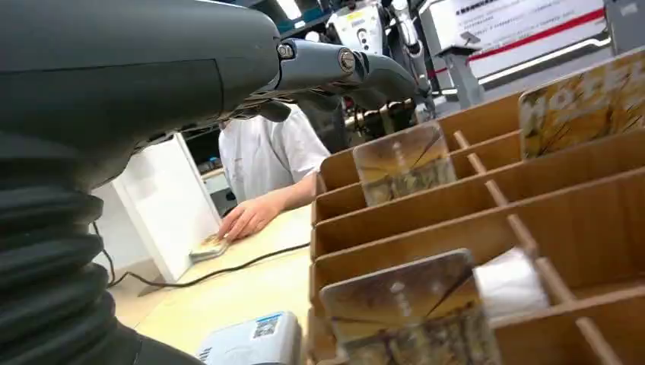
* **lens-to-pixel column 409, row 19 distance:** 1753 mm
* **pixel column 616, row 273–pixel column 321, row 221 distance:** 143 mm
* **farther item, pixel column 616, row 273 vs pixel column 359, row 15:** pixel column 359, row 15
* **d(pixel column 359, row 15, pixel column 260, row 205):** 1456 mm
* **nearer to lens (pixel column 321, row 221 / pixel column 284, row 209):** pixel column 321, row 221
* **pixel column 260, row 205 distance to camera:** 616 mm
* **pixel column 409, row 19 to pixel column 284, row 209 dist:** 1536 mm
